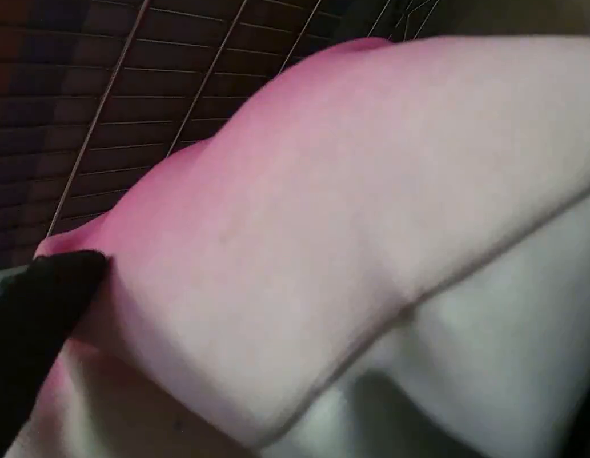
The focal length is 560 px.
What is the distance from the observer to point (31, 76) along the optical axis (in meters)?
0.26

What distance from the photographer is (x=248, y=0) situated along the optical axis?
0.34m

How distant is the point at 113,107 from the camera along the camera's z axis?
0.32 metres

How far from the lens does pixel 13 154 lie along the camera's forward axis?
0.29m

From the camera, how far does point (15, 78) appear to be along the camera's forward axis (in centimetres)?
25.3

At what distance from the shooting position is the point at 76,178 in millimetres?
341

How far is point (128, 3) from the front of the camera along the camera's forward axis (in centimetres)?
27.1

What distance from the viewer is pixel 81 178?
0.34 metres
